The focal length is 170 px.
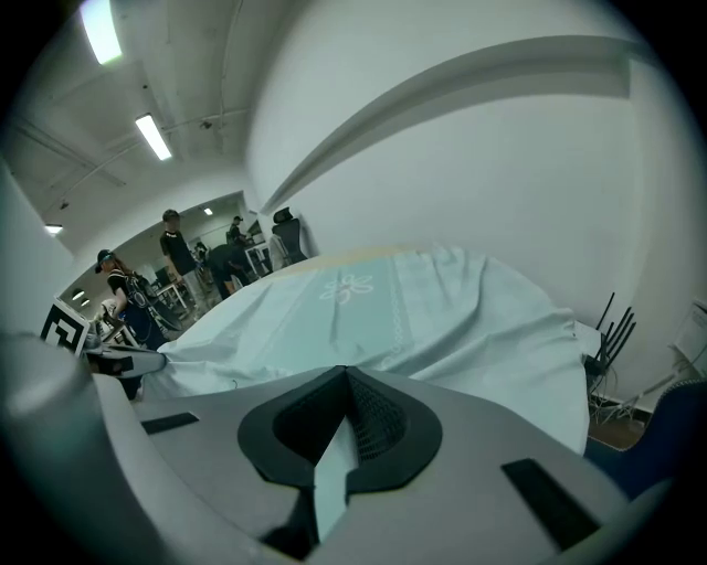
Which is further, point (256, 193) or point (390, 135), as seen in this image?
point (256, 193)

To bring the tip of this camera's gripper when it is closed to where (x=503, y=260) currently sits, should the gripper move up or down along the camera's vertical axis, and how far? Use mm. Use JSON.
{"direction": "up", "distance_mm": 165}

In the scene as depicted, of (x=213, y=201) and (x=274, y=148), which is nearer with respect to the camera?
(x=274, y=148)

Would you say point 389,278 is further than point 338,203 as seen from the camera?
No

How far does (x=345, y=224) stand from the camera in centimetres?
148.9

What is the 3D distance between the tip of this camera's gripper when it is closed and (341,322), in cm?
20.3

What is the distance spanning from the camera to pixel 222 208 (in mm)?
4649

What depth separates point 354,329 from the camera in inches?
11.14

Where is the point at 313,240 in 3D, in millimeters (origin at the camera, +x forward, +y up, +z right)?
(2124, 577, -522)

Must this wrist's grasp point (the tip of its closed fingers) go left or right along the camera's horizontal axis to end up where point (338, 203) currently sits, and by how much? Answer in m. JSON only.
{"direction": "left", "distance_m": 0.122}

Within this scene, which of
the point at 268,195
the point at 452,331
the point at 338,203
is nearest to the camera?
the point at 452,331

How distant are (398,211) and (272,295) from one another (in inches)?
35.42

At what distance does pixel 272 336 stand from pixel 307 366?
5.34 inches

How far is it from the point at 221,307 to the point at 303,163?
1454mm

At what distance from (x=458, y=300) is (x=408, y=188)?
2.844ft

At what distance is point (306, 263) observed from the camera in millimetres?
783

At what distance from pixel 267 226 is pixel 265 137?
6.919 ft

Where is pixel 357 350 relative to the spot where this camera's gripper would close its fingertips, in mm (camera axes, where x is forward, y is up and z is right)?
(132, -46, 14)

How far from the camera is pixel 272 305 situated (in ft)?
1.49

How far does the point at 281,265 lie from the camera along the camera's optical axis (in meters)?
1.91

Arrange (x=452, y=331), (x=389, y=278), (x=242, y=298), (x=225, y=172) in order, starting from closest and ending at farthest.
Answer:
(x=452, y=331)
(x=389, y=278)
(x=242, y=298)
(x=225, y=172)

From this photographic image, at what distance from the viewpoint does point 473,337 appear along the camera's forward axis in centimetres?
19.7

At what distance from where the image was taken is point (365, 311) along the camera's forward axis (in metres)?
0.32

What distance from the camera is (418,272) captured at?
0.41 meters

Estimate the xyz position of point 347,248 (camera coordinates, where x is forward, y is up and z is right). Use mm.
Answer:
(1630, 347, -54)

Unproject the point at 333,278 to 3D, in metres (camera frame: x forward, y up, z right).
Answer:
(0.516, 0.016, -0.062)

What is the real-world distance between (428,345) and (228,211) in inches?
273.27
